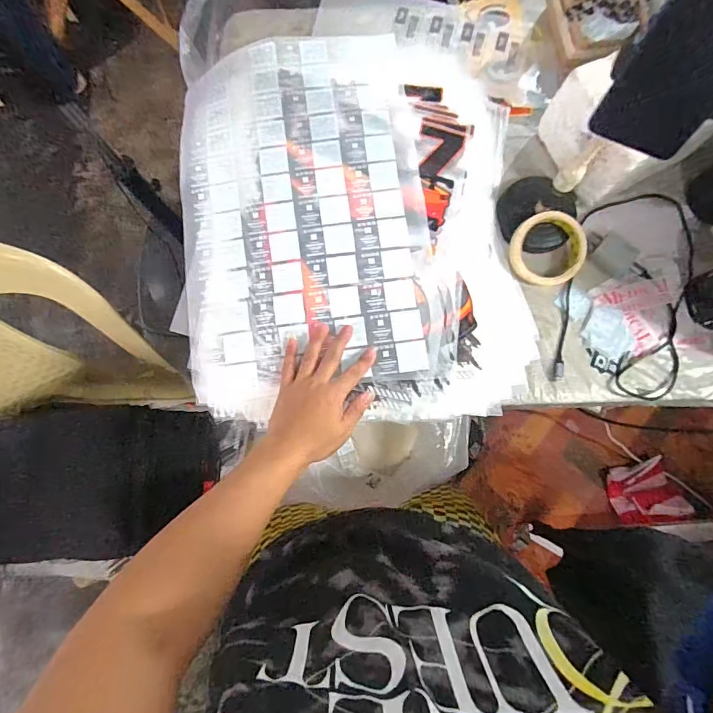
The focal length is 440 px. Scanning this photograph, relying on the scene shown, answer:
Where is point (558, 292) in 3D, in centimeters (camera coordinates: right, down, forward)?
(27.9, -8.8, 60.9)

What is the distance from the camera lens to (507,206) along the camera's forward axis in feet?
1.99

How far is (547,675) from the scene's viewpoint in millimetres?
257

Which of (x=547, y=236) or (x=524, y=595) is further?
(x=547, y=236)

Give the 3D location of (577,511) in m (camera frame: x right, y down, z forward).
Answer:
(0.663, 0.465, 1.326)

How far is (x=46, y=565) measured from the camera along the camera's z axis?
79.0cm

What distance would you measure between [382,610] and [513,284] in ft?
1.49

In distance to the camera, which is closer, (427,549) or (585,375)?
(427,549)

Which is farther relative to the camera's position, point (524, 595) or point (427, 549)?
point (427, 549)

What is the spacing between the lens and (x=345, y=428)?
0.50 metres

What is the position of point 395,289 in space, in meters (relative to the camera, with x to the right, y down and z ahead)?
(0.050, -0.086, 0.570)

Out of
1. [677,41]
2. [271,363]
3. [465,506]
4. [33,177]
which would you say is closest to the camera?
[677,41]

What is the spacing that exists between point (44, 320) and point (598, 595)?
1605 mm

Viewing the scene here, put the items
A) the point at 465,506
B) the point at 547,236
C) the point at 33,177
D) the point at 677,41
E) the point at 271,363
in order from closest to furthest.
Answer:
the point at 677,41
the point at 271,363
the point at 547,236
the point at 465,506
the point at 33,177

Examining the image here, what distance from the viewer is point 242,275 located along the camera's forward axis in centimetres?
57.7

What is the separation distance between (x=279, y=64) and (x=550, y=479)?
1257mm

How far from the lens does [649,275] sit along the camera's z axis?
1.972 ft

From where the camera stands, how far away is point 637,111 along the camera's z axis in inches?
13.67

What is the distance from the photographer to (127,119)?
5.282 feet

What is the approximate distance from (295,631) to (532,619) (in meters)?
0.16

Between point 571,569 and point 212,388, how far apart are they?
51.6cm

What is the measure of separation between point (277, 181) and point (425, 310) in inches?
10.33

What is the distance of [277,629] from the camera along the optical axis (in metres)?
0.31
